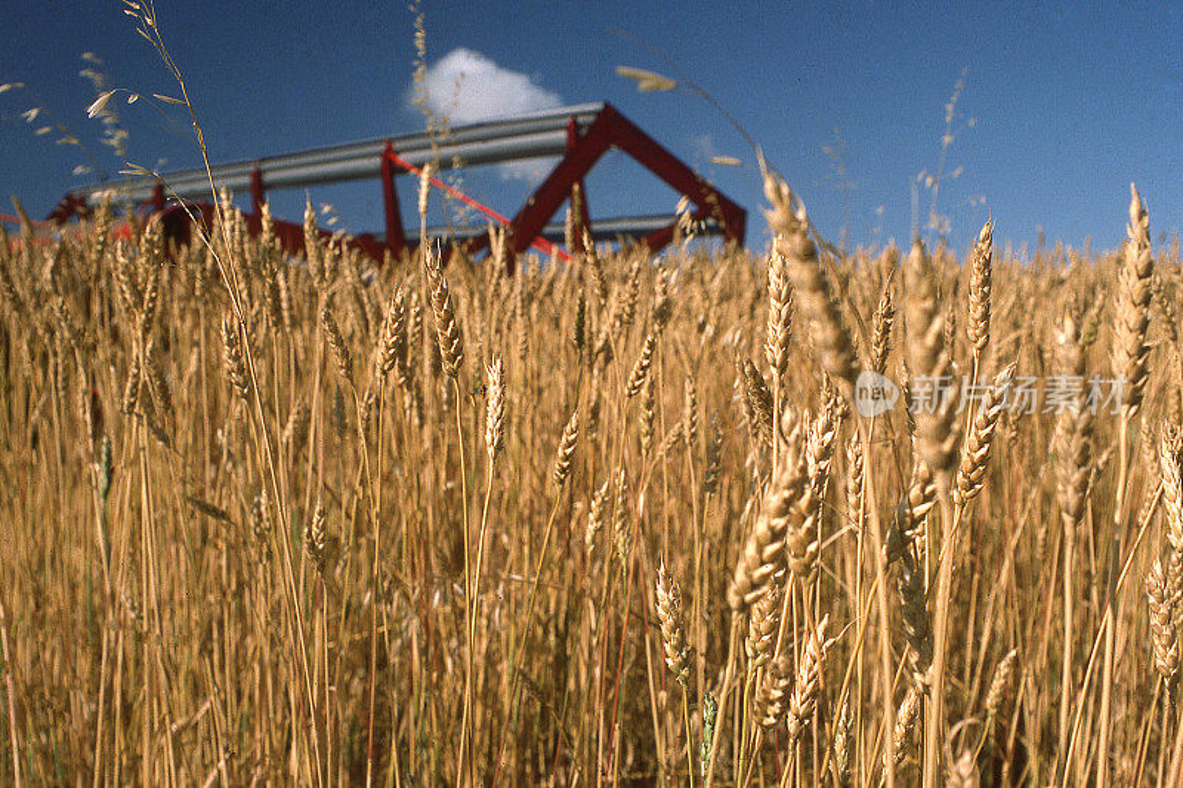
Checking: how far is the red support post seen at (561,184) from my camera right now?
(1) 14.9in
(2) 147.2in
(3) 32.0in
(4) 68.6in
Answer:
2
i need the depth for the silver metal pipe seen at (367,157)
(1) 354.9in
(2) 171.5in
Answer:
2
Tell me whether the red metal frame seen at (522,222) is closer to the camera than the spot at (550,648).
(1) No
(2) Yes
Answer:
1
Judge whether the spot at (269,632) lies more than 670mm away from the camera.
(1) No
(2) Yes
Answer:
2
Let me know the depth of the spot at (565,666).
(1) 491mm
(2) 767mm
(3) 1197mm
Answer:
3
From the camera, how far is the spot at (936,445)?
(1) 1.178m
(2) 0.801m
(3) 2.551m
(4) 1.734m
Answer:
2
